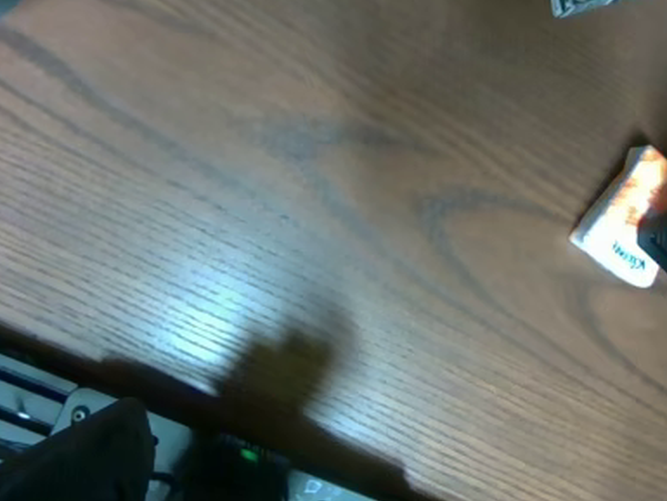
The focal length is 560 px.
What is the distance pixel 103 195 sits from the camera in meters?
0.342

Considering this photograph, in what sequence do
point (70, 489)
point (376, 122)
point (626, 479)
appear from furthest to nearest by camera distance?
point (626, 479), point (376, 122), point (70, 489)

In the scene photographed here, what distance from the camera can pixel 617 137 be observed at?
33.9 cm

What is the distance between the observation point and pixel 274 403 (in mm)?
357

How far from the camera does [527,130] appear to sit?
0.338 meters

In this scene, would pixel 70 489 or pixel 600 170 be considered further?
pixel 600 170

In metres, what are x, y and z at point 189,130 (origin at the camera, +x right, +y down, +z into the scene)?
(-0.081, -0.069, 0.338)

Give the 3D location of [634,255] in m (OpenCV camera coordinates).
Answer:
(0.182, 0.003, 0.317)

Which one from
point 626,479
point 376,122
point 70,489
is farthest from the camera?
point 626,479

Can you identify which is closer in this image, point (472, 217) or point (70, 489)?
point (70, 489)

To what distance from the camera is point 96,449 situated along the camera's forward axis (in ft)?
0.285

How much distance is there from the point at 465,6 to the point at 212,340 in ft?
0.831

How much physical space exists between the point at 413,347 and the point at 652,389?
169mm

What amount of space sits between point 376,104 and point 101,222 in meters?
0.173

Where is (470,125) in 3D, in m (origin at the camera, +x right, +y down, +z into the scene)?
(0.085, -0.077, 0.338)

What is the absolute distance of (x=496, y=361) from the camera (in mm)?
355

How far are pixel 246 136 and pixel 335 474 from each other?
0.707ft

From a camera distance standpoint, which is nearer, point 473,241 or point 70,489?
point 70,489

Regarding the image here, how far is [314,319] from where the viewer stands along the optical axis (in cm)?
35.1

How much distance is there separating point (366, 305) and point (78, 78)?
0.209 m

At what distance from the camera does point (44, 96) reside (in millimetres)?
336

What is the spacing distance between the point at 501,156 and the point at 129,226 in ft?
0.740

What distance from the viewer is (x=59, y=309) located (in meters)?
0.349
